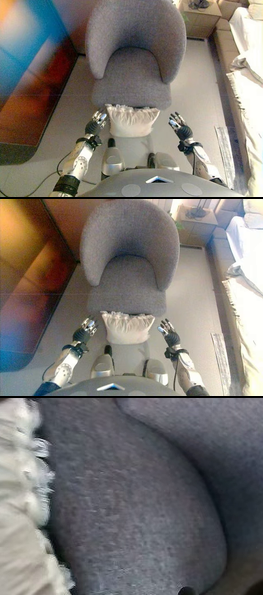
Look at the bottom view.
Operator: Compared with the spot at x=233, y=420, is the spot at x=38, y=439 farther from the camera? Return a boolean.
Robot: False
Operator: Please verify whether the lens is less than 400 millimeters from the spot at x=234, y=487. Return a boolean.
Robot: False
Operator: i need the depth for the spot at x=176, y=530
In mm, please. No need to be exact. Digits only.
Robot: 640
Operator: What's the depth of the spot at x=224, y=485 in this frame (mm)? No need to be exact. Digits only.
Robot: 918
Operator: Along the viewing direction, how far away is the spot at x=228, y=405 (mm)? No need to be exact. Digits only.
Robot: 786
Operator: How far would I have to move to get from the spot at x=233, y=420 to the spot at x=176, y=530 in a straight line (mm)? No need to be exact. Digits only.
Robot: 402
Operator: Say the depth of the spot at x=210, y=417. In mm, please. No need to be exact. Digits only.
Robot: 803
